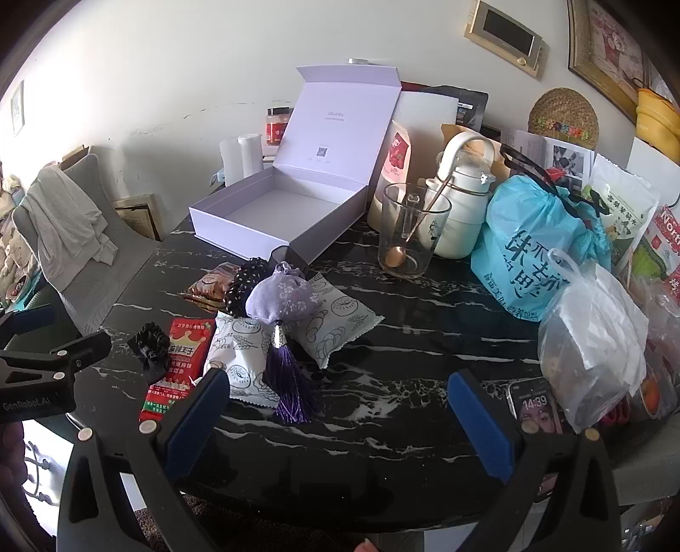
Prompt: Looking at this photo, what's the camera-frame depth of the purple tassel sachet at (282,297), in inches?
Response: Around 8.6 in

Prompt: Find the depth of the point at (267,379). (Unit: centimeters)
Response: Around 20.5 cm

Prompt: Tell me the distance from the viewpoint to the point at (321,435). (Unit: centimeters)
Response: Around 20.8 cm

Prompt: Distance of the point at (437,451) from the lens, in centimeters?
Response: Around 19.6 cm

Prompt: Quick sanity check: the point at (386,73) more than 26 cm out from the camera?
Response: Yep

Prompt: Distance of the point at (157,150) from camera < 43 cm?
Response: Nope

